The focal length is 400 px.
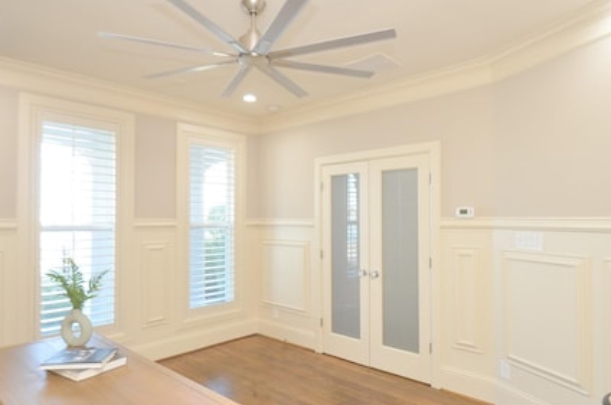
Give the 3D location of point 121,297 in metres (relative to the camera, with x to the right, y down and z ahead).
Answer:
(-1.79, 0.93, 3.90)

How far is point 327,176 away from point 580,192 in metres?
2.44

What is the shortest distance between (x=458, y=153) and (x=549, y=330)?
5.04 feet

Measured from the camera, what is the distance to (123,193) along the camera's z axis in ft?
12.9

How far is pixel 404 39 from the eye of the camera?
295 centimetres

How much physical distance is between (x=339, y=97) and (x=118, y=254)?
109 inches

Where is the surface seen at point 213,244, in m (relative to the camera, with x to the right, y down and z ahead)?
(-1.09, 0.50, 4.78)

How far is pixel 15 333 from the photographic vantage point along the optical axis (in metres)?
3.26

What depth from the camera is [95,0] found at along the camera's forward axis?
2.38m

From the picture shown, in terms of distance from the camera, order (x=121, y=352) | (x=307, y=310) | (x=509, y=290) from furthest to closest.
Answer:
(x=307, y=310) > (x=509, y=290) > (x=121, y=352)

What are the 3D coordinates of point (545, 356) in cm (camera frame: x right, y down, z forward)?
(167, 107, 283)

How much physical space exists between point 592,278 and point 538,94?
132 centimetres

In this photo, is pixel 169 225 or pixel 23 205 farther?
pixel 169 225

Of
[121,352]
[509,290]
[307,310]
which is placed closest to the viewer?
[121,352]

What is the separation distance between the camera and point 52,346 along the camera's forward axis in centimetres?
257

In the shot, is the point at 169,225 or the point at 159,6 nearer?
the point at 159,6

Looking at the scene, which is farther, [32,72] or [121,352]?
[32,72]

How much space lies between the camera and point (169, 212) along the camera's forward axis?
4324 millimetres

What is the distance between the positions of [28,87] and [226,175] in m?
2.19

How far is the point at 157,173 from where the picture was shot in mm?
4245

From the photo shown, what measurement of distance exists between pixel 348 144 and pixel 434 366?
231 centimetres

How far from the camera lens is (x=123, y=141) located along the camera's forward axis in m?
3.96

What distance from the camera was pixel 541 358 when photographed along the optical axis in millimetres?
2863
